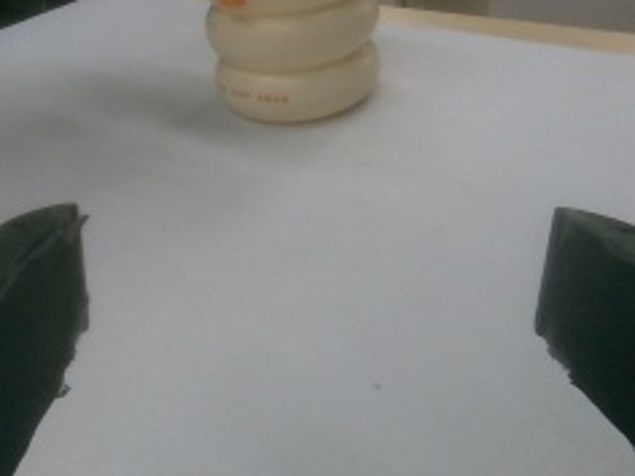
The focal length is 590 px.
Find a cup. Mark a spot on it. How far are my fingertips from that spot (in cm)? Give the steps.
Where the fingertips would meet: pixel (303, 240), depth ≈ 11.2 cm
Cup: pixel (291, 14), depth ≈ 30.6 cm
Forward = object depth - fingertip depth = 30.6 - 11.2 = 19.4 cm
Right of the fingertips ≈ 1.0 cm
Down from the fingertips ≈ -10.4 cm
Distance = √(forward² + right² + down²) = √(19.4² + 1.0² + (-10.4)²) = 22.0 cm
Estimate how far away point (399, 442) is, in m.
0.173
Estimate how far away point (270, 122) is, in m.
0.348
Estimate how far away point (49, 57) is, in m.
0.490
